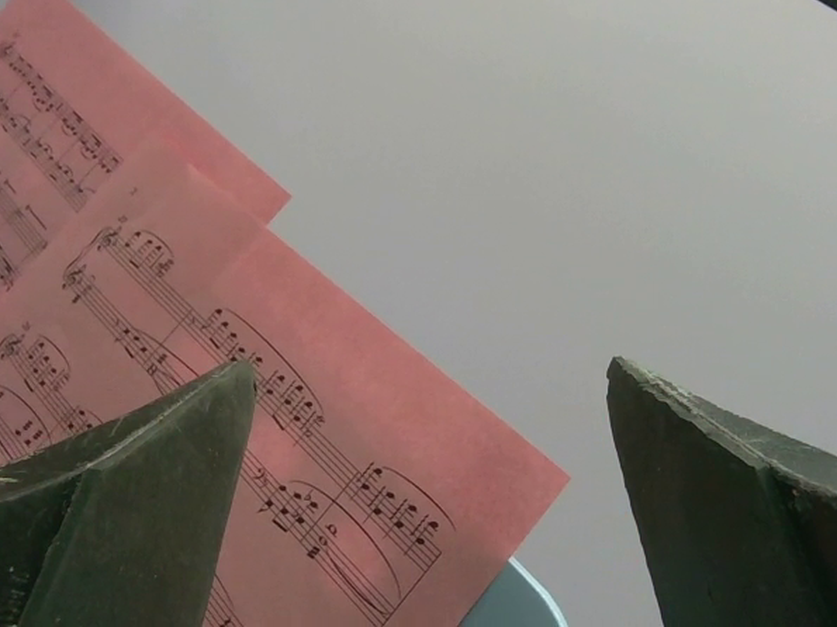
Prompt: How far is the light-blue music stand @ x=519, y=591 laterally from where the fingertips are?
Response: 25 millimeters right

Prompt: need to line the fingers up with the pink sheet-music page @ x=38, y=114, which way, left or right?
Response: left

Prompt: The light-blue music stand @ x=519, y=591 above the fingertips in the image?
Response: no

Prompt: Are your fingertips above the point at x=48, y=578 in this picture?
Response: yes

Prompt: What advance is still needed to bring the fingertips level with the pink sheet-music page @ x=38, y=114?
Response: 161 millimeters

